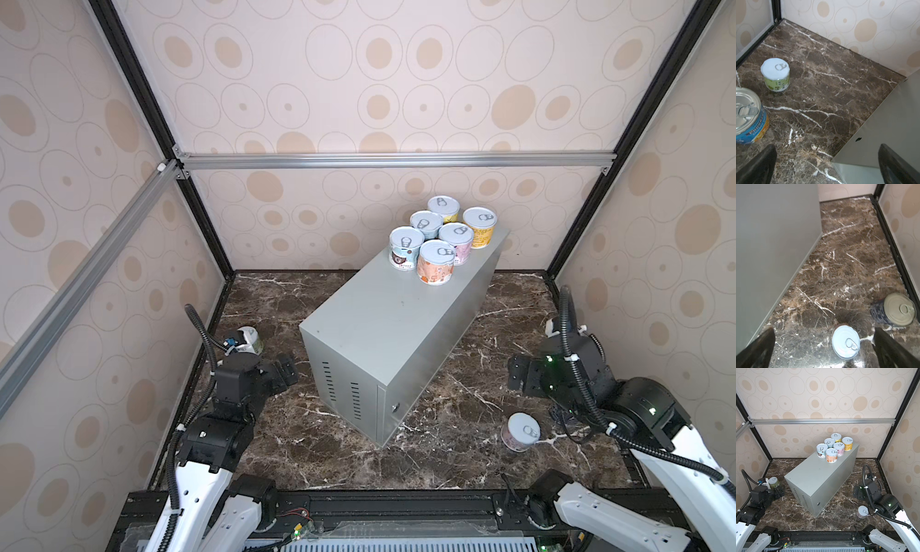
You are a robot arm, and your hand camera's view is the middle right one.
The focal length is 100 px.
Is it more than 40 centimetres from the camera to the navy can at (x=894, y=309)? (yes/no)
no

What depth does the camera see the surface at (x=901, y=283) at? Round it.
Its depth is about 39 centimetres.

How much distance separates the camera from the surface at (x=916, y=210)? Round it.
Roughly 39 centimetres from the viewpoint.

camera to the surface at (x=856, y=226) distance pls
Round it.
I'd estimate 48 centimetres.

